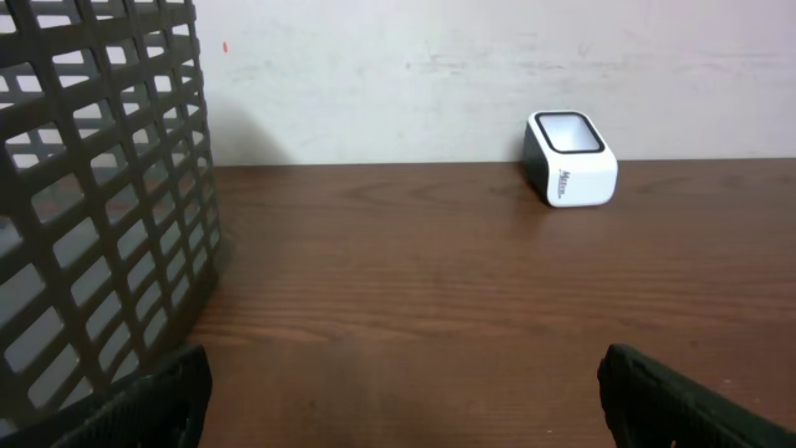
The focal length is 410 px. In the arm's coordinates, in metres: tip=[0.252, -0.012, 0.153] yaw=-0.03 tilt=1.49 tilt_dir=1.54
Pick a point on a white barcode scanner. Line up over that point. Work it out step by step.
White barcode scanner: pixel (567, 156)
Where the gripper would land: below the image
Offset right in the image ≈ 0.197 m
Offset up in the image ≈ 0.392 m
Image right, in the arm's axes = (cos(yaw), sin(yaw)) = (cos(-0.03), sin(-0.03)) = (1.000, -0.030)
Image up, in the arm's axes = (-sin(yaw), cos(yaw)) = (0.030, 1.000)
Move = offset right * image right + offset up * image up = 0.197 * (1.000, -0.030) + 0.392 * (0.030, 1.000) = (0.209, 0.386) m
Target = tip + move = (0.252, -0.012) + (0.209, 0.386) = (0.461, 0.374) m
Length of the move = sqrt(0.209^2 + 0.386^2) = 0.439 m
Lined up to begin with (within 0.02 m)? 0.439 >= 0.02, so no
